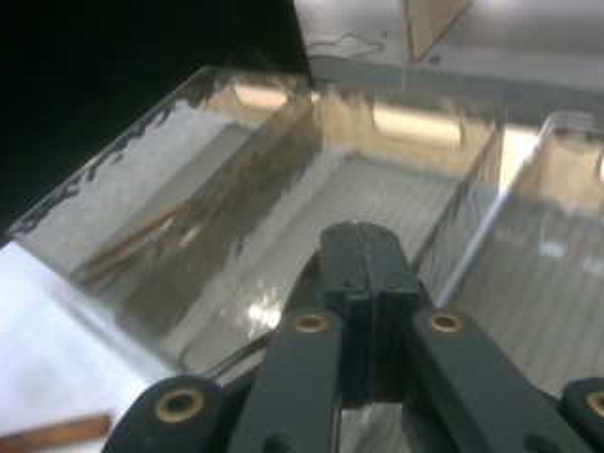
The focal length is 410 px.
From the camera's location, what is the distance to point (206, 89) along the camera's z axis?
0.48 meters

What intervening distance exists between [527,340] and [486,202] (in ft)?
0.34

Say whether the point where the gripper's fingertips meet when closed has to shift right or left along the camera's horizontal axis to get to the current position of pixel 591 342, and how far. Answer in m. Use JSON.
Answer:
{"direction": "right", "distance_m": 0.163}

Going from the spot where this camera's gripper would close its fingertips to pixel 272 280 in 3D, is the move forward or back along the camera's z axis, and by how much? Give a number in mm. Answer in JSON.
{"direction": "forward", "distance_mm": 226}

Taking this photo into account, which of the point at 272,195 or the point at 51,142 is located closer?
the point at 272,195

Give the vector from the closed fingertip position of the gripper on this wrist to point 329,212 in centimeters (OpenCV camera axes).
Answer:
(1.2, -1.9, 25.9)

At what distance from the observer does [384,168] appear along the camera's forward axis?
388mm

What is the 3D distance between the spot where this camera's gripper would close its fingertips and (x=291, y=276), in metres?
0.23

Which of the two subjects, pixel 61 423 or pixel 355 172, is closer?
pixel 61 423

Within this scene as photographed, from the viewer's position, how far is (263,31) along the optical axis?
1468mm

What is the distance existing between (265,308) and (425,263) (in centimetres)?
13.8

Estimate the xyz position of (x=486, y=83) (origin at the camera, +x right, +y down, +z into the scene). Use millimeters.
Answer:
(697, -539, 1518)

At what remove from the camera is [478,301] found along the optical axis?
25.8cm

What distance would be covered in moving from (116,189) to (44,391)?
0.20 m

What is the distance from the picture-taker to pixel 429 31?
174.9 cm

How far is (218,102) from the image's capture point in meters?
0.50

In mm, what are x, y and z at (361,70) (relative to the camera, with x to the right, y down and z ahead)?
(266, -692, 1811)

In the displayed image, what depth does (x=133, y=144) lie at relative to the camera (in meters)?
0.43

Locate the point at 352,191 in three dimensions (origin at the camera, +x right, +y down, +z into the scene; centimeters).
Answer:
(4.7, -3.2, 38.1)

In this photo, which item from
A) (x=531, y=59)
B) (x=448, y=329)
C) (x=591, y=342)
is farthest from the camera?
(x=531, y=59)

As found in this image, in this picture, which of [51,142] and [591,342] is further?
[51,142]

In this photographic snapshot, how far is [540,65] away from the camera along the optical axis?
1.50 metres

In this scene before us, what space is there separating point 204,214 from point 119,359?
5.38 inches

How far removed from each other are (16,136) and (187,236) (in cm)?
41.6

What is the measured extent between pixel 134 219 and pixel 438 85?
146.4 centimetres

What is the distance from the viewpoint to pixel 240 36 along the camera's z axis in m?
1.46

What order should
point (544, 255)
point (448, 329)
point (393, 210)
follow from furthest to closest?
point (393, 210)
point (544, 255)
point (448, 329)
